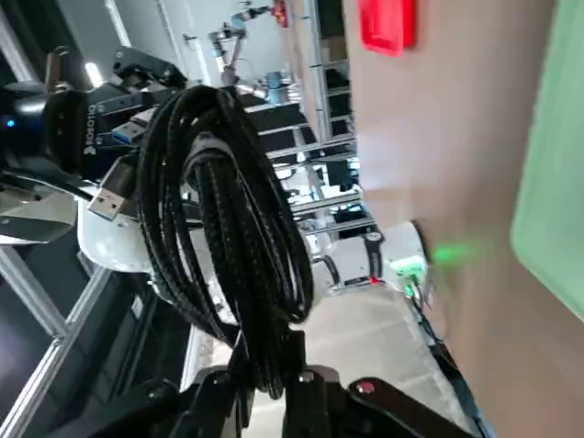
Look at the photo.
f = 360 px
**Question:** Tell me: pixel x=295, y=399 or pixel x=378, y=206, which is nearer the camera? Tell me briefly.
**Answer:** That would be pixel x=295, y=399.

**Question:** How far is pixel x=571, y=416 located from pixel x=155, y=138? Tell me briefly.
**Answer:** Roughly 636mm in a straight line.

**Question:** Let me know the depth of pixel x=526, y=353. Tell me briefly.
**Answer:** It's about 558mm away.

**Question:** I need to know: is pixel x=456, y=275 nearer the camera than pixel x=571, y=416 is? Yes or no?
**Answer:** no

